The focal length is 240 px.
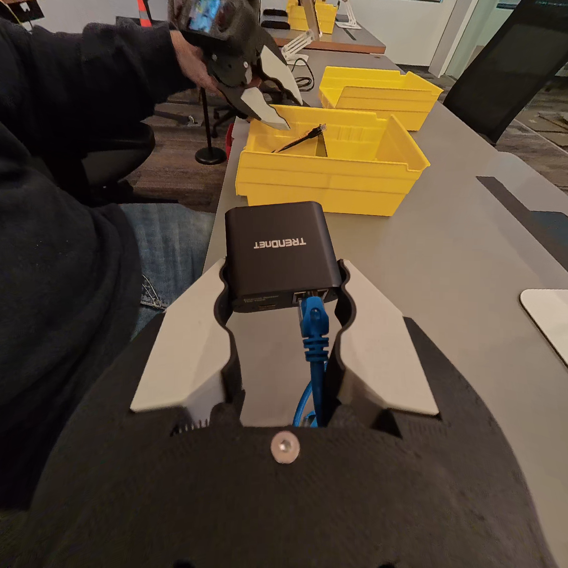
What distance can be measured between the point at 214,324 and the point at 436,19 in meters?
5.854

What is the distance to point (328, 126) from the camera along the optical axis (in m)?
0.494

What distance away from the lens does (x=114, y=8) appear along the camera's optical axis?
337.7cm

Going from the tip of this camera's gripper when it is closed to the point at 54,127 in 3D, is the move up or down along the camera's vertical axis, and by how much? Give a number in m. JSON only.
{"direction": "up", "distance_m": 0.220}

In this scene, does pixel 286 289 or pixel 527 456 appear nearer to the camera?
pixel 286 289

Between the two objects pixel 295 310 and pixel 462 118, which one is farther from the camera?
pixel 462 118

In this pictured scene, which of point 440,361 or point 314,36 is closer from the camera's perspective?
point 440,361

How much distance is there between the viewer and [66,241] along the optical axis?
23.0 centimetres

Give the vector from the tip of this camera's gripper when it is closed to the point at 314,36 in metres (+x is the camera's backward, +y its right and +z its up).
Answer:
(-0.945, 0.139, 1.124)

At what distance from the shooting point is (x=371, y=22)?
3.601 meters

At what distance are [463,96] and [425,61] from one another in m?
4.366

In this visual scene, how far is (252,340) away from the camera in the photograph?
0.921ft

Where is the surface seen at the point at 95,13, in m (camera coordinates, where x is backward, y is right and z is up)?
(-3.379, -2.679, 3.841)

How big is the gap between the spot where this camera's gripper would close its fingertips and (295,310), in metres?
0.166

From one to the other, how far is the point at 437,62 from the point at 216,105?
3.895 metres

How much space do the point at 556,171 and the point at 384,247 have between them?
9.834 feet

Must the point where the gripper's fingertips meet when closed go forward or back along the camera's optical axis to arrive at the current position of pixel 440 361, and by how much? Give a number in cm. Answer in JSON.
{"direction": "back", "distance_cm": 7.9}

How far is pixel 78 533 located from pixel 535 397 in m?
0.390

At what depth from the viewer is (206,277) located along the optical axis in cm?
11.1

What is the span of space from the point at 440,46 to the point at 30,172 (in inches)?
229.89

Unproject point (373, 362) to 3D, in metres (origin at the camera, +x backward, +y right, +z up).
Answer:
(-0.072, 0.027, -0.024)

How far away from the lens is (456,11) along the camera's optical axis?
138.37 inches

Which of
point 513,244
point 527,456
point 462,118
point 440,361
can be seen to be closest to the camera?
point 440,361

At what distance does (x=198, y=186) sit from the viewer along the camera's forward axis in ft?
5.527

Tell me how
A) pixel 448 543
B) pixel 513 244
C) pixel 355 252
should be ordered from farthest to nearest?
pixel 513 244 → pixel 355 252 → pixel 448 543

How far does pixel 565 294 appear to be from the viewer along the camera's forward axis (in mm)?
350

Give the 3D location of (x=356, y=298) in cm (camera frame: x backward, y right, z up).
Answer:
(-9.9, 3.0, -0.6)
